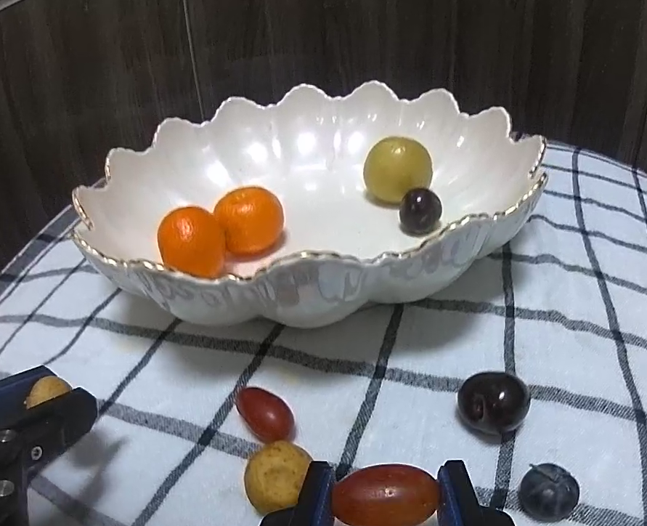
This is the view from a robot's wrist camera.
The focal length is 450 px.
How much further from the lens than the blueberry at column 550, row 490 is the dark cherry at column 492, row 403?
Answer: The dark cherry at column 492, row 403 is farther by 2.7 cm.
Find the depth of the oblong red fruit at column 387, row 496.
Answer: The depth is 9.9 cm.
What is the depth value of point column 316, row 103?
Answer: Looks like 37.5 cm.
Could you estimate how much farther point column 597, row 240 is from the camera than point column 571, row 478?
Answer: The gap is 13.7 cm.
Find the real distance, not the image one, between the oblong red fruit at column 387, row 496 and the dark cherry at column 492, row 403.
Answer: Close to 6.7 cm.
